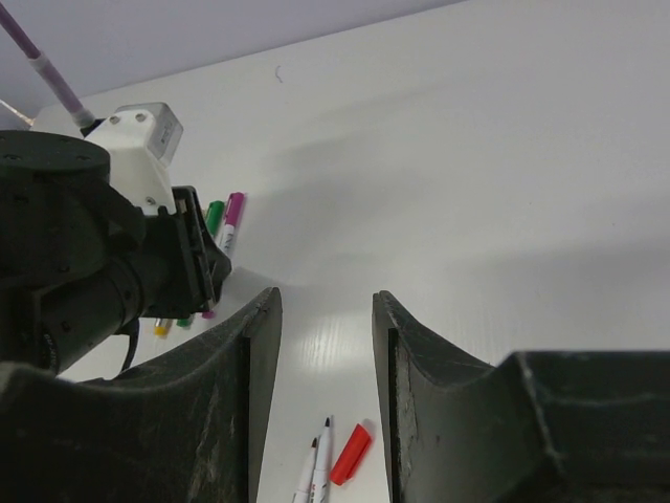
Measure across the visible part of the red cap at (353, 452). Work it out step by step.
Actual size: about 4.0 cm
Opposite edges: (336, 483), (366, 431)
Size in pixels = sqrt((366 - 336)^2 + (483 - 431)^2) = 60 px
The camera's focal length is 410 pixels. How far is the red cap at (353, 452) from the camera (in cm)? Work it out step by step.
Distance from the camera = focal length * actual size / size in pixels = 410 * 4.0 / 60 = 27.3 cm
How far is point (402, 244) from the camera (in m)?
0.362
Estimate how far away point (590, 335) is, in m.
0.281
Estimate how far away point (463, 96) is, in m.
0.418
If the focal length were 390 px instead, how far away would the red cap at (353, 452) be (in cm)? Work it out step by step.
Distance from the camera = focal length * actual size / size in pixels = 390 * 4.0 / 60 = 26.0 cm
